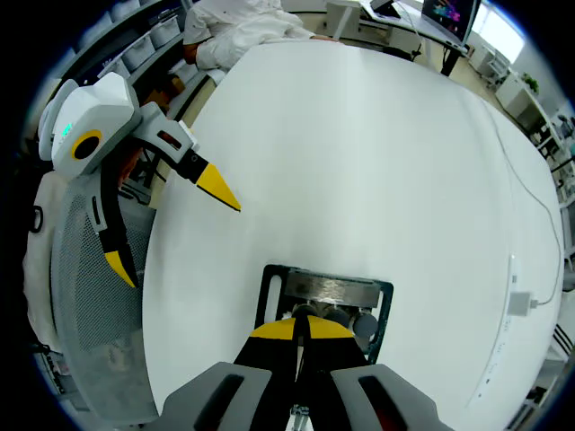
Operator: Estimate the camera's range to the spot at [305, 277].
Robot: It's about 14.8 cm away.
Operator: What distance separates the spot at [280, 324] from the camera?
Robot: The spot at [280, 324] sits about 9.3 cm away.
Operator: how about the spot at [357, 224], is it farther than 50 cm from the camera
Robot: No
Operator: Is the spot at [143, 186] nearer the camera than the spot at [446, 290], or is it the reverse?
Robot: The closer one is the spot at [446, 290].
